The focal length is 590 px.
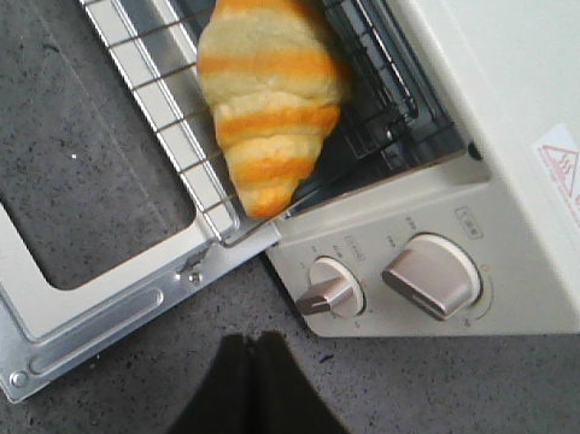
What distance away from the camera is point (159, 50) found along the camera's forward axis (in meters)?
0.342

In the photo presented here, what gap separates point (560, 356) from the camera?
50.5cm

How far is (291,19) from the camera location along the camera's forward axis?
286 mm

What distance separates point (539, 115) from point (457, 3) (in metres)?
0.051

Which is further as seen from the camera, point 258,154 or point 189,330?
point 189,330

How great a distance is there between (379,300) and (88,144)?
18.6 centimetres

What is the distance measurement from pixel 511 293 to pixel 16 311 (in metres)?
0.214

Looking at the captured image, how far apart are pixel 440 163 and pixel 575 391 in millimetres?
372

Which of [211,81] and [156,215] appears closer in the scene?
[211,81]

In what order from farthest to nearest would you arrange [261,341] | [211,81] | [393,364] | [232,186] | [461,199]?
[393,364]
[232,186]
[211,81]
[461,199]
[261,341]

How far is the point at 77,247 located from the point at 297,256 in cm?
12.0

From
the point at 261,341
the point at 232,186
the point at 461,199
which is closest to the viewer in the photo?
the point at 261,341

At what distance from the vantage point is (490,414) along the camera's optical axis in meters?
0.451

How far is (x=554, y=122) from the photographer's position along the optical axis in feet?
0.745

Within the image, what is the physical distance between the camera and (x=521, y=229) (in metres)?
0.213

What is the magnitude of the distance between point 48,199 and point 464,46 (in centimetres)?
22.5

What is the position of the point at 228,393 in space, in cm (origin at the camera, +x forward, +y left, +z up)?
(8.9, 0.9, -2.7)

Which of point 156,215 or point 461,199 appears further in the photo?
point 156,215

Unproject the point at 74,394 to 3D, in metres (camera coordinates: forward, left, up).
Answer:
(0.303, 0.112, -0.092)

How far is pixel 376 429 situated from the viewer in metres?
0.396

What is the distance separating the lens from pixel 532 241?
21.3 centimetres

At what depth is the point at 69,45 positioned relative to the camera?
344 mm

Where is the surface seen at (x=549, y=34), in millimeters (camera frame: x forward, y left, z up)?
(239, -101, 72)
